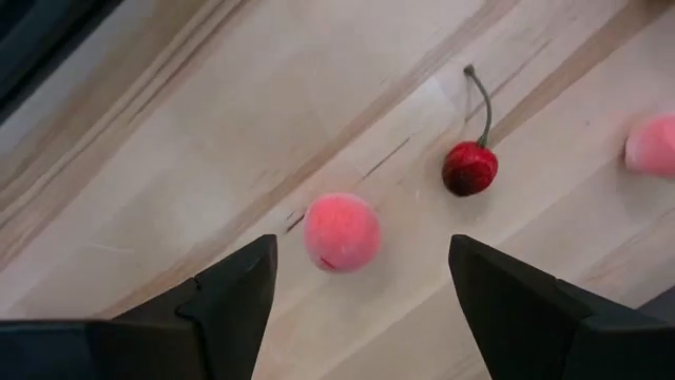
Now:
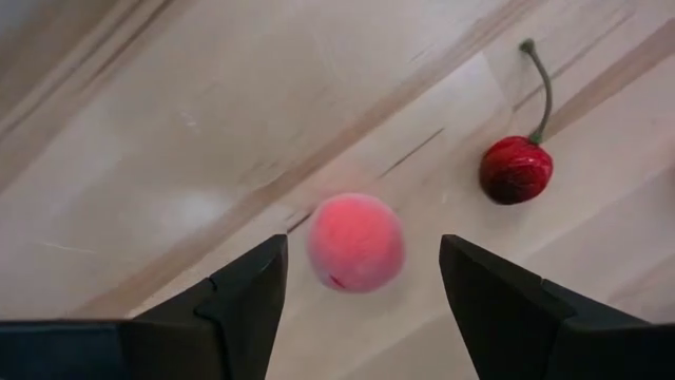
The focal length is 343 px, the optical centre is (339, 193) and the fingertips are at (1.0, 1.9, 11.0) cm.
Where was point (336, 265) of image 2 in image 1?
[327, 252]
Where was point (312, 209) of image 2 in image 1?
[306, 208]
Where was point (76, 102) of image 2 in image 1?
[129, 128]
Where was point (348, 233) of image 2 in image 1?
[335, 226]
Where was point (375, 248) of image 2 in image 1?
[357, 238]
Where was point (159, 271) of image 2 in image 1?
[184, 267]
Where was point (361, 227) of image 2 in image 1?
[345, 221]
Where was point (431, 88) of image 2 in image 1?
[395, 107]
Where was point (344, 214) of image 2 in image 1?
[330, 207]
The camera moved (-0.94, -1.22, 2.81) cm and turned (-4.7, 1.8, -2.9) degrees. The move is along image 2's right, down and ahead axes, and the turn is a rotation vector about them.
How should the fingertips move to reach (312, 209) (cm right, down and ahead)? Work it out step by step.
Same point in image 1: (306, 208)
Lens distortion: small
With the camera's turn undone = (306, 208) rotated by (4.7, -1.8, 2.9) degrees = (295, 178)
Parallax in y = 178 - 209 = -31 px
Pixels from centre = 178 - 193 = -15 px
Depth = (focal length * move down - pixels from centre * move ahead) / parallax = (343 * (-1.22) - (-15) * 2.81) / (-31) = (-418.46 - (-42.15)) / (-31) = -376.31 / (-31) = 12.1 cm
Right of the camera = (x - centre x) * depth / focal length = (312 - 339) * 12.1 / 343 = -1.0 cm
Down from the camera = (y - centre y) * depth / focal length = (209 - 193) * 12.1 / 343 = 0.6 cm
Offset = (right, down, depth) - fingertips = (-1.0, 0.6, 12.1) - (1.0, 1.9, 11.0) = (-2.0, -1.3, 1.1) cm
Between the fingers? no
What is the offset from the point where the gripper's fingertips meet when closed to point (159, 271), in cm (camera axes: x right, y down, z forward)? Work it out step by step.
Same point in image 1: (184, 267)
Lens distortion: small
With the camera's turn undone = (184, 267) rotated by (4.7, -1.8, 2.9) degrees = (170, 231)
Parallax in y = 231 - 271 = -40 px
Pixels from centre = 231 - 193 = 38 px
Depth = (focal length * move down - pixels from centre * move ahead) / parallax = (343 * (-1.22) - 38 * 2.81) / (-40) = (-418.46 - 106.78) / (-40) = -525.24 / (-40) = 13.1 cm
Right of the camera = (x - centre x) * depth / focal length = (159 - 339) * 13.1 / 343 = -6.9 cm
Down from the camera = (y - centre y) * depth / focal length = (271 - 193) * 13.1 / 343 = 3.0 cm
Offset = (right, down, depth) - fingertips = (-6.9, 3.0, 13.1) - (1.0, 1.9, 11.0) = (-7.9, 1.1, 2.1) cm
Between the fingers? no
